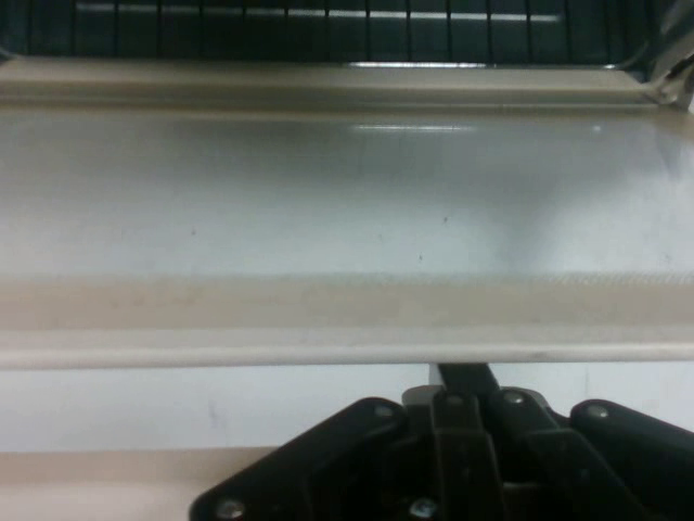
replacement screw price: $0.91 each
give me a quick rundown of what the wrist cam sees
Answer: A wide, pale, shiny panel with beige edges runs across the frame. Above it is a dark area with thin bars, and white surfaces show below. Black gripper parts with metal screws come in at the bottom right.
Between the point at pixel x=347, y=205 and pixel x=461, y=259, how far is it in cm?
Answer: 7.7
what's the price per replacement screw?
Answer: $0.91 each
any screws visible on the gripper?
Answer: Yes, there are several metal screws on it.
What depth does the camera see the point at pixel x=347, y=205 at in cm?
Answer: 40.1
depth of pixel x=461, y=259
Report lengths in cm.
Answer: 40.0
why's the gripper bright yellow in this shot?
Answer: It's not yellow, it's black.
